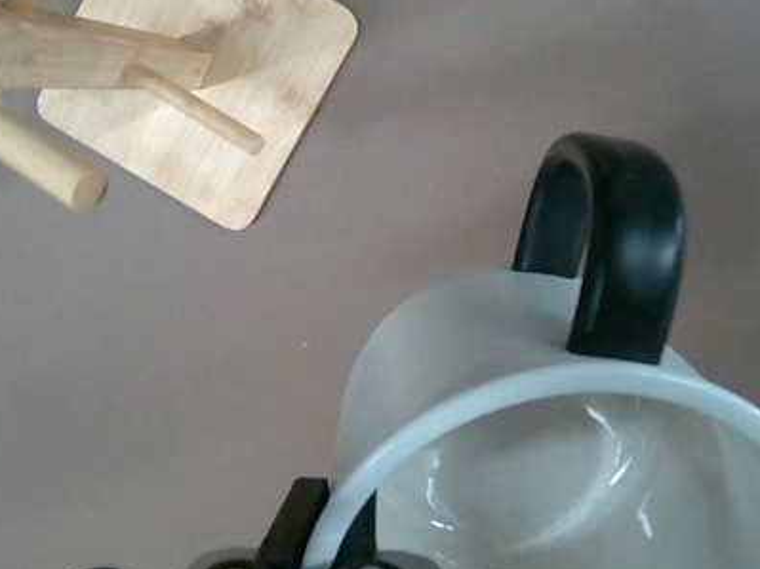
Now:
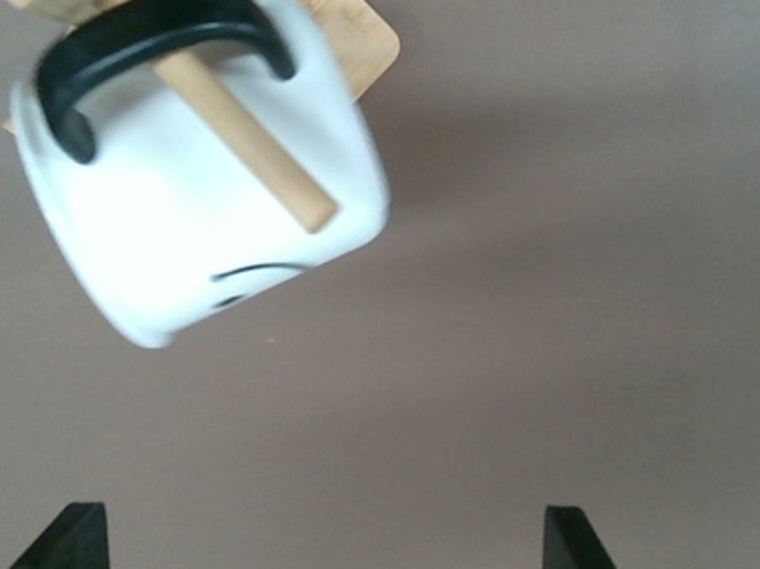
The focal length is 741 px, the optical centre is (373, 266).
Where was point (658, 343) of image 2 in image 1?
[715, 265]
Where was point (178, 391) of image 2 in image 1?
[229, 411]
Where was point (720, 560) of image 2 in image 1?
out of view
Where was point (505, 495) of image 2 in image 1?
hidden
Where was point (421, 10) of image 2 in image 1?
out of view
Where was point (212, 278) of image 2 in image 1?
moved
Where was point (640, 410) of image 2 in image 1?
[713, 341]
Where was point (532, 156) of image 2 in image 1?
[524, 98]
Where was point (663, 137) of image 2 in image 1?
[666, 41]
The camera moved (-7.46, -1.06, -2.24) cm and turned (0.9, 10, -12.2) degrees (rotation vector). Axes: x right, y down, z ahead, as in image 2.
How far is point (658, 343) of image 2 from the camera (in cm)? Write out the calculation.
Same point in image 1: (715, 265)
Lens distortion: small
With the camera's turn undone = (715, 265) rotated by (-0.9, -10, 12.2) degrees = (561, 331)
Shift in x = 561 - 658 = -97 px
Pixels from centre = 561 - 373 = 188 px
Depth = (focal length * move right - pixels from centre * move ahead) / shift = (741 * (-7.46) - 188 * (-2.24)) / (-97) = (-5527.86 - (-421.12)) / (-97) = -5106.74 / (-97) = 52.6 cm
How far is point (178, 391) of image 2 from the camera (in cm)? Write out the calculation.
Same point in image 1: (229, 411)
Lens distortion: small
With the camera's turn undone = (229, 411) rotated by (-0.9, -10, 12.2) degrees = (58, 381)
Shift in x = 58 - 178 = -120 px
Pixels from centre = 58 - 373 = -315 px
Depth = (focal length * move right - pixels from centre * move ahead) / shift = (741 * (-7.46) - (-315) * (-2.24)) / (-120) = (-5527.86 - 705.6) / (-120) = -6233.46 / (-120) = 51.9 cm
